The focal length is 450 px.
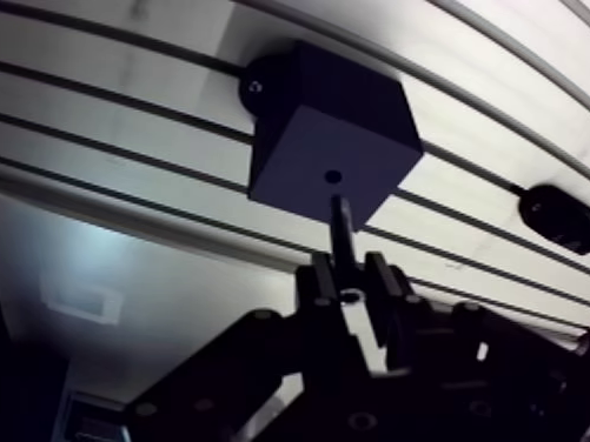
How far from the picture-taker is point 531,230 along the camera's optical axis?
1.290 feet

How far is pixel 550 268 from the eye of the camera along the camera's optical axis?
44.1 centimetres

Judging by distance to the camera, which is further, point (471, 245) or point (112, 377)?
point (112, 377)

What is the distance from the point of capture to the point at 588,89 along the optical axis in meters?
0.270

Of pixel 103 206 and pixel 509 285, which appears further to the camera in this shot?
pixel 509 285

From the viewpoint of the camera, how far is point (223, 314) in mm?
487

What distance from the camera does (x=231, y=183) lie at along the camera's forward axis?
1.173ft

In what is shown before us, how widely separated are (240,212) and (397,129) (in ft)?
0.578

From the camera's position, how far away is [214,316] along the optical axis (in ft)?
1.620

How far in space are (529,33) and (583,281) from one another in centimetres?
35.2

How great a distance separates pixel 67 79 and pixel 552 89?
0.343 metres

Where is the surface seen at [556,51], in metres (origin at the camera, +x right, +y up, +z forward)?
(0.176, 0.113, 0.250)

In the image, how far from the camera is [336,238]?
18.7 cm

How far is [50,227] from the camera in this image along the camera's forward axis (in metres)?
0.374

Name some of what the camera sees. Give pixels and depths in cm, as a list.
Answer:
- block [326, 122]: 22.1 cm

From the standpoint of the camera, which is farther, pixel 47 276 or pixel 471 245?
pixel 47 276

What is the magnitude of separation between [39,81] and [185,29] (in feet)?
0.386

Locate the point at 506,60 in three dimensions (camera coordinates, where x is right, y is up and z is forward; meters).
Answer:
(0.140, 0.105, 0.260)
